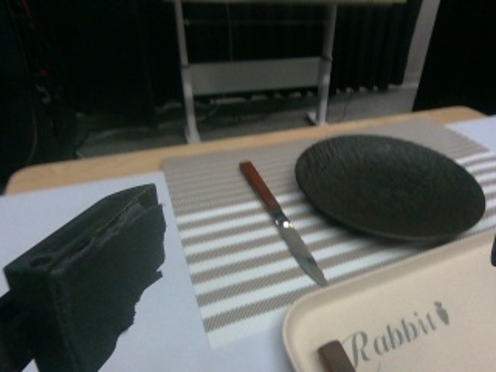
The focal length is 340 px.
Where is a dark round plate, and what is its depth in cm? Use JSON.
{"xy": [378, 182], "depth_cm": 39.6}
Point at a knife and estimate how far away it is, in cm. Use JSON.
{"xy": [290, 236], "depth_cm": 32.0}
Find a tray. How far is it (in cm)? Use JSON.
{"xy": [431, 313], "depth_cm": 25.7}
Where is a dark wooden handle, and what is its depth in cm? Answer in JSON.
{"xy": [248, 172], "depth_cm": 39.6}
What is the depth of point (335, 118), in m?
2.165
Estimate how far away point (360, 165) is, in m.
0.422
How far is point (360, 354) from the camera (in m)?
0.228
